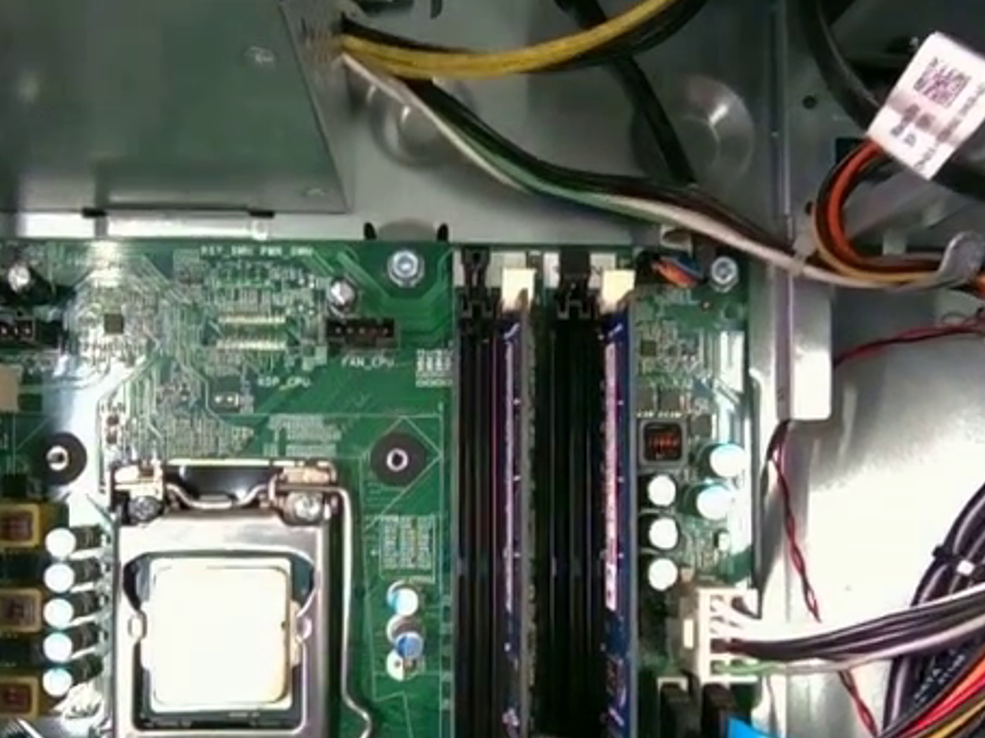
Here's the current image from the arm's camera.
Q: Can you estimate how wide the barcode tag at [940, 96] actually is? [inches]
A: About 0.5 inches
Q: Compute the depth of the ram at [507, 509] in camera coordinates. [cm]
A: About 18.9 centimeters
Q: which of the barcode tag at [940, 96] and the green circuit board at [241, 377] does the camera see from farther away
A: The green circuit board
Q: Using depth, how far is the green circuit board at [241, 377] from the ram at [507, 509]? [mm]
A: About 67 millimeters
